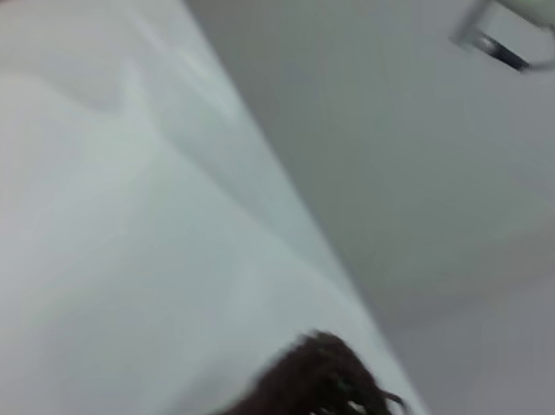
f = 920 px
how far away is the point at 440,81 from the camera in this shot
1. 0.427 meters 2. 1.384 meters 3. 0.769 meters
2.
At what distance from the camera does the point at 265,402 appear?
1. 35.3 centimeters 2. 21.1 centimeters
1.
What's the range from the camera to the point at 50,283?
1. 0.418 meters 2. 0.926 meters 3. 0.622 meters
1.
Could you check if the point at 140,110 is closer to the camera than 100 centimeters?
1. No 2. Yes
2.
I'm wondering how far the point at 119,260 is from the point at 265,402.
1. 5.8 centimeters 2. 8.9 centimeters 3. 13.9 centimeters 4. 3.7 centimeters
3.
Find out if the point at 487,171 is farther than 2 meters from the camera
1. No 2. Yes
1.
